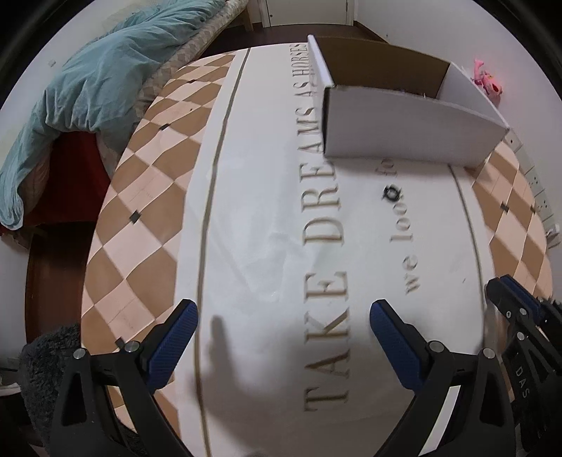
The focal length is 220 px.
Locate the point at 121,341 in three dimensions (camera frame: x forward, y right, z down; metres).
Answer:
(0.131, -0.138, 0.087)

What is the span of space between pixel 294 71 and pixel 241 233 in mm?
235

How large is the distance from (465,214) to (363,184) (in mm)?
103

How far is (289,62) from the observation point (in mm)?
238

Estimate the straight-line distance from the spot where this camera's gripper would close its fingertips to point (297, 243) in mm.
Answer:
37

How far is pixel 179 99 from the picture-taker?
0.231 metres

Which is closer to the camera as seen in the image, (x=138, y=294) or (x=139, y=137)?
(x=138, y=294)

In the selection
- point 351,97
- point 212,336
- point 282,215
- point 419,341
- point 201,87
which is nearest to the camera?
point 419,341

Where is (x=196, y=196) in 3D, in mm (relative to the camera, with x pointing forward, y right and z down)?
(167, -72, -35)

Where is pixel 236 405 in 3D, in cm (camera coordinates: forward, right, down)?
(11.2, -3.2, 11.3)

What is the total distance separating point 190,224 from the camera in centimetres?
15.9

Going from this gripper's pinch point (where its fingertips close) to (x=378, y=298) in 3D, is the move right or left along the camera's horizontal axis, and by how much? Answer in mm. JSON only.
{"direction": "right", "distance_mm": 63}

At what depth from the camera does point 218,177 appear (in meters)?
0.172

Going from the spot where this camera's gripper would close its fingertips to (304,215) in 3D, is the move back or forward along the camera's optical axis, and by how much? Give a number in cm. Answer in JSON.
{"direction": "forward", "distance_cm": 2.2}

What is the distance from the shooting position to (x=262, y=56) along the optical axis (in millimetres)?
253

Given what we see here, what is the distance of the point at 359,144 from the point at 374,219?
0.060 meters

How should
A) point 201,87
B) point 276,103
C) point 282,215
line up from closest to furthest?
point 282,215 < point 276,103 < point 201,87

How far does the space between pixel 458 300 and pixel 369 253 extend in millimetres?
86

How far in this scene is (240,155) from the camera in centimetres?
17.8

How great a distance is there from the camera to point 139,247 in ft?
0.517

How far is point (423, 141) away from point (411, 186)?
1.63 inches

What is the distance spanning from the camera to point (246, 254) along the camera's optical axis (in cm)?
14.7

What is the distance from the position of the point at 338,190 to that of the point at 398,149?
0.067 metres

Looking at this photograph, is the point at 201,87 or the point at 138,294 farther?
the point at 201,87

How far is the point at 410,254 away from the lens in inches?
5.33

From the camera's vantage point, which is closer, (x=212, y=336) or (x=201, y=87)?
(x=212, y=336)

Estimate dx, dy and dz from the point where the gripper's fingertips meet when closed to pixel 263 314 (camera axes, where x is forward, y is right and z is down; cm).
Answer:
(0.2, -1.2, 1.3)
